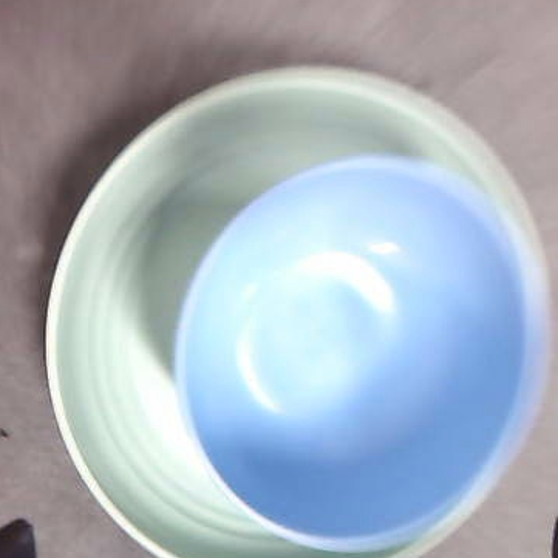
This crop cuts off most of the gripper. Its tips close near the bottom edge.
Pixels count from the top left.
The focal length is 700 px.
Measured left/right from the fingertips, the green plate at (x=260, y=127) sits 0.6 inches left.
The blue bowl at (x=364, y=334) lies roughly 7.1 inches from the fingertips.
The distance between the lens and the green plate at (x=260, y=127) is 10.6 inches.
